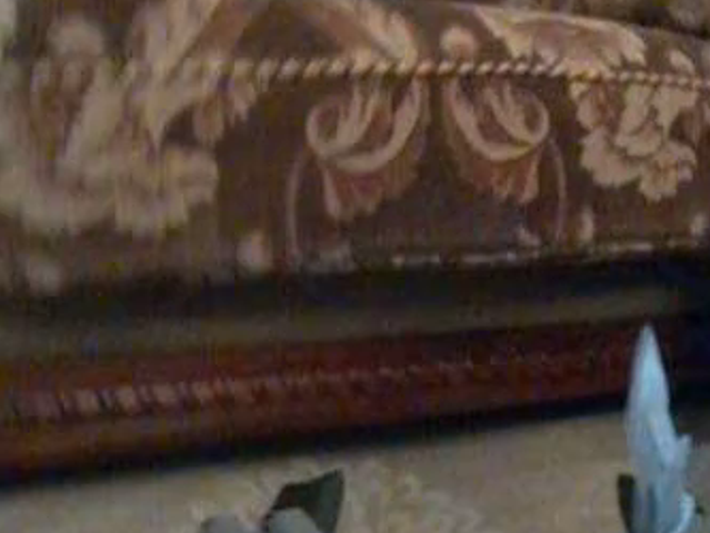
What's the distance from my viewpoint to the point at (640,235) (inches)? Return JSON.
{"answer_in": 33.3}

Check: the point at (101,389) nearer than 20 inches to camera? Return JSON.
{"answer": false}

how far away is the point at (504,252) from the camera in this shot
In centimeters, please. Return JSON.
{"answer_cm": 79.8}

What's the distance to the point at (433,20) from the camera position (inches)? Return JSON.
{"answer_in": 30.5}

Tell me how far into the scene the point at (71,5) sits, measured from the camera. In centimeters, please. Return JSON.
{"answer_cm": 67.4}

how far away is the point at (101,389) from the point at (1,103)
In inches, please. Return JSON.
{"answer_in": 10.2}

